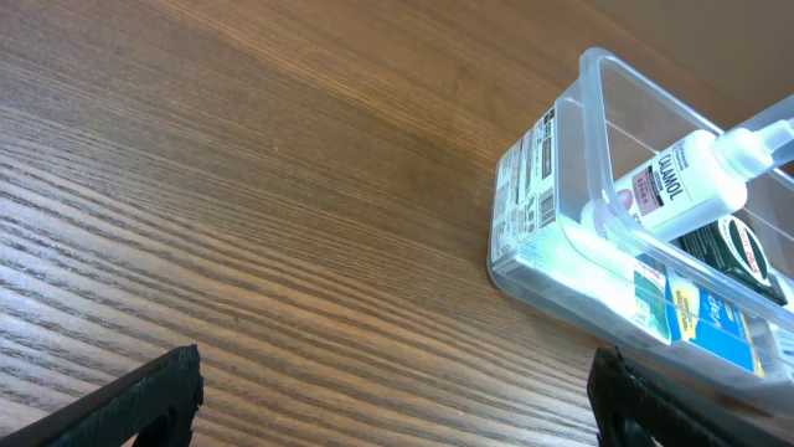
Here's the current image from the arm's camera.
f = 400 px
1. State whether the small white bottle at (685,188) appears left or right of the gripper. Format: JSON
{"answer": "right"}
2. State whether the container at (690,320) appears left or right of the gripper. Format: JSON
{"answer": "right"}
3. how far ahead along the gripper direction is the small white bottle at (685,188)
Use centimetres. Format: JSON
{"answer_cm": 14.6}
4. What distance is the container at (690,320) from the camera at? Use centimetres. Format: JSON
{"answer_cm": 25.4}
